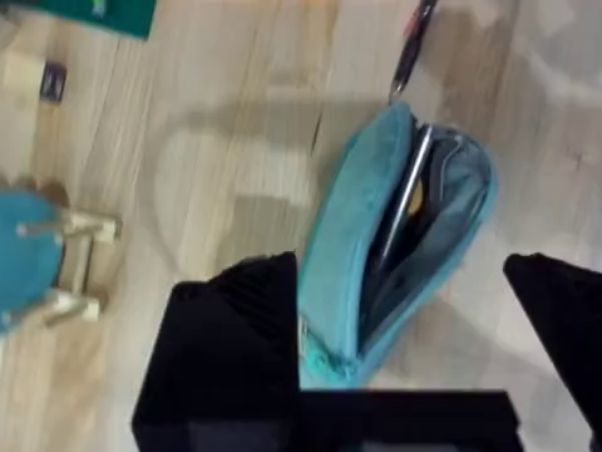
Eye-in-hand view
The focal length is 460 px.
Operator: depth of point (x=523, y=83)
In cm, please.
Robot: 36.1 centimetres.
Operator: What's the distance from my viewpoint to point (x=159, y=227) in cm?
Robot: 38.0 centimetres.
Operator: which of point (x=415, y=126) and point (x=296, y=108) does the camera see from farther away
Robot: Point (x=296, y=108).
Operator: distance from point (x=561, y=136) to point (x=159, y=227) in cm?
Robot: 33.2 centimetres.
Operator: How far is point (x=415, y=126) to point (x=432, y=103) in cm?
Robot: 6.9 centimetres.
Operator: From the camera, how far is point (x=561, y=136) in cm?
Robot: 36.4 centimetres.
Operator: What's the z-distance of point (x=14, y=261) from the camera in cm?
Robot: 33.0 centimetres.
